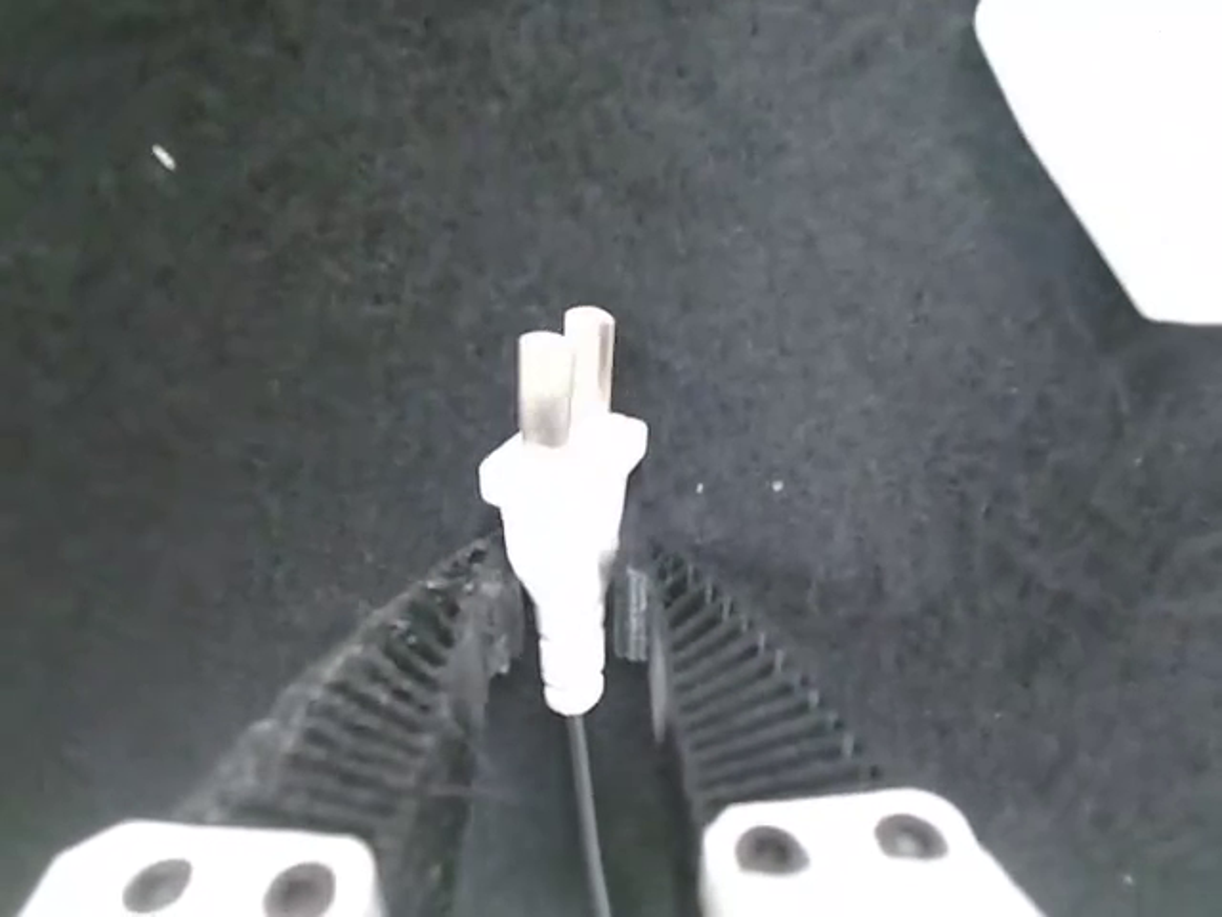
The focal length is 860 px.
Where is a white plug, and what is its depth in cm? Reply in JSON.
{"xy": [564, 488], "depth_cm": 10.9}
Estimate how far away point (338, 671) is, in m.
0.095
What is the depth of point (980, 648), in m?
0.125
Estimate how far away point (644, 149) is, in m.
0.109
